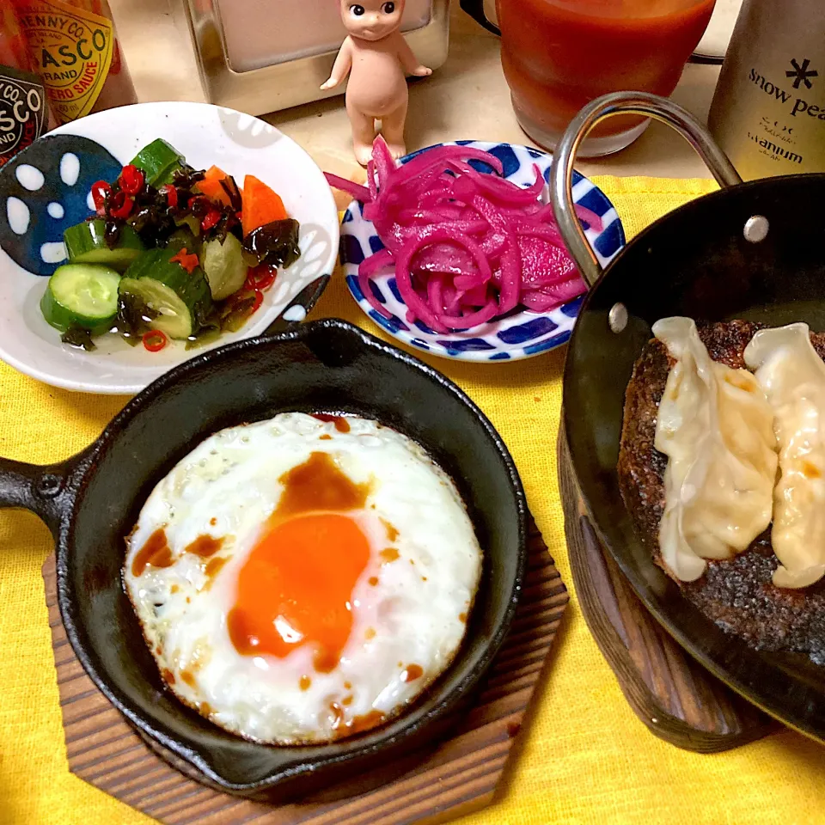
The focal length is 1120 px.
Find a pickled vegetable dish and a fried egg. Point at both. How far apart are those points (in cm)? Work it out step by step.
Pickled vegetable dish: pixel (169, 255), depth ≈ 45.2 cm
Fried egg: pixel (303, 577), depth ≈ 37.8 cm
Difference across the image ≈ 13.4 cm
Depth difference = 45.2 - 37.8 = 7.4 cm
Distance = √(difference across the image² + depth difference²) = √(13.4² + 7.4²) = 15.3 cm
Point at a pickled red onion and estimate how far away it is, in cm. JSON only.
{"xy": [463, 239], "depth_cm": 46.7}
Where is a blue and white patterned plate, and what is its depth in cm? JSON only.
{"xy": [509, 326], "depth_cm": 46.3}
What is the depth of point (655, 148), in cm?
55.5
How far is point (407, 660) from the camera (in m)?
0.366
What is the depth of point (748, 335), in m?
0.434
